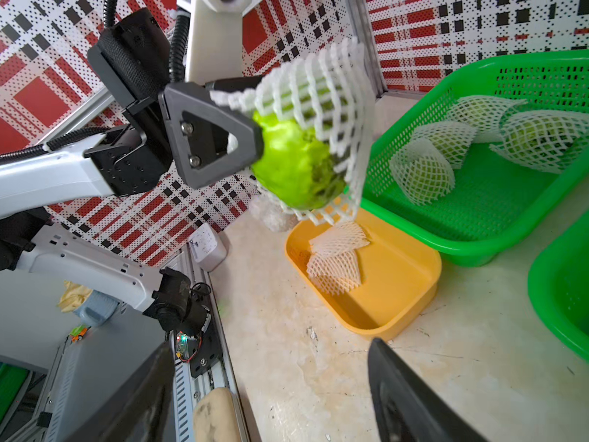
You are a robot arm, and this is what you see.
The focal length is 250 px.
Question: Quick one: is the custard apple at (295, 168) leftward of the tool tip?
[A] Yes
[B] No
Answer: [B]

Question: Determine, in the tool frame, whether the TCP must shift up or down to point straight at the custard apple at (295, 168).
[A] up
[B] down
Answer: [A]

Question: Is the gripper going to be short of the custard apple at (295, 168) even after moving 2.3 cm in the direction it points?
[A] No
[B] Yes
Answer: [B]

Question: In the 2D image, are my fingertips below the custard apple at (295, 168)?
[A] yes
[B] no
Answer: [A]

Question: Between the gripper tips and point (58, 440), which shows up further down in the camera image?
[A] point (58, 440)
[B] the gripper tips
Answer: [A]

